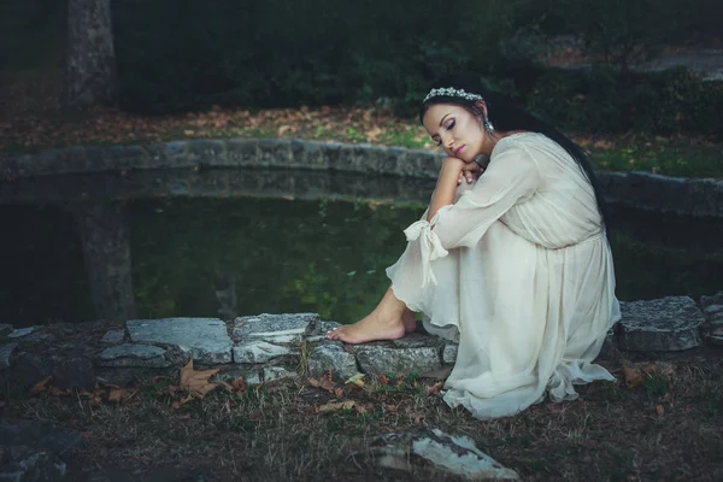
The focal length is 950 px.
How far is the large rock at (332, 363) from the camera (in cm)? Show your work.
Edge pixels: (307, 361), (356, 361)
Actual size ≈ 23.6 cm
Size in the image = 356 − 307 = 49 px
Depth = focal length × actual size ÷ size in the image = 950 × 23.6 ÷ 49 = 457.6 cm
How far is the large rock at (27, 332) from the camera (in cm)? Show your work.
Edge pixels: (7, 336), (43, 326)
Actual size ≈ 19.3 cm
Size in the image = √((43 − 7)² + (336 − 326)²) = 37 px
Depth = focal length × actual size ÷ size in the image = 950 × 19.3 ÷ 37 = 495.5 cm
